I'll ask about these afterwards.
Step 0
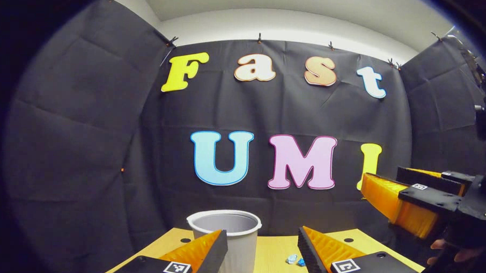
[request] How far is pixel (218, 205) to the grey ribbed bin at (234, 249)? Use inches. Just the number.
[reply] 18.4
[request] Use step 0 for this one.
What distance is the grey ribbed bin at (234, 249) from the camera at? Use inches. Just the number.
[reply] 14.8
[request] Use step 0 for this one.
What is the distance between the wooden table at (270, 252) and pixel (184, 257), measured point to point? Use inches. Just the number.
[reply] 29.3
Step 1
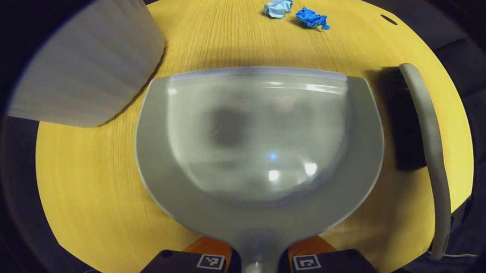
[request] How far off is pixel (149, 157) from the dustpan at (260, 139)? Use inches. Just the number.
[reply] 3.9
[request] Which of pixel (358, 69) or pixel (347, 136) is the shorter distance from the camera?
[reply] pixel (347, 136)
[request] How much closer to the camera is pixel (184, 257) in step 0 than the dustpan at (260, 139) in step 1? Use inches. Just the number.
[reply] 2.9
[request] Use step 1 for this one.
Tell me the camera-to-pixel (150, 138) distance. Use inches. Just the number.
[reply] 5.4
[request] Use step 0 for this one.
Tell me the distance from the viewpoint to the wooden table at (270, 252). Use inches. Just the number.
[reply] 23.8
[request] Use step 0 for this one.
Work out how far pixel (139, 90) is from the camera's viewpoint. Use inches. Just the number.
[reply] 35.4
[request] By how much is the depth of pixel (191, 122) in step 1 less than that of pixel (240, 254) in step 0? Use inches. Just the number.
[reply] 8.8
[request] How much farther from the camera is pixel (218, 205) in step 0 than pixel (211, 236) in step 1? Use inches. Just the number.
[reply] 28.8
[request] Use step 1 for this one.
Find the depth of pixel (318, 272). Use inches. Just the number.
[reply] 1.8
